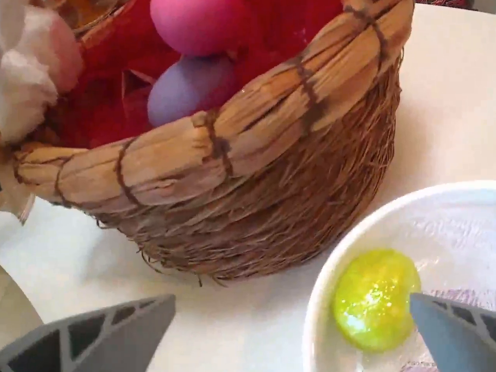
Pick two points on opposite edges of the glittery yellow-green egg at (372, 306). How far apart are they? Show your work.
Actual size ≈ 4.3 cm
Edge pixels: (364, 351), (384, 248)
Size in the image = √((384 − 364)² + (351 − 248)²) = 105 px
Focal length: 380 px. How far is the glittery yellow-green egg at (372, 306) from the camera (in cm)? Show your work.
Distance = focal length × actual size / size in the image = 380 × 4.3 / 105 = 15.6 cm
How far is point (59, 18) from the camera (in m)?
0.20
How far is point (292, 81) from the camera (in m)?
0.14
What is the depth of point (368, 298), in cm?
14.9
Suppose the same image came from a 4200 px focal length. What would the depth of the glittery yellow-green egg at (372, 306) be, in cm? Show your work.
Distance = focal length × actual size / size in the image = 4200 × 4.3 / 105 = 172.0 cm
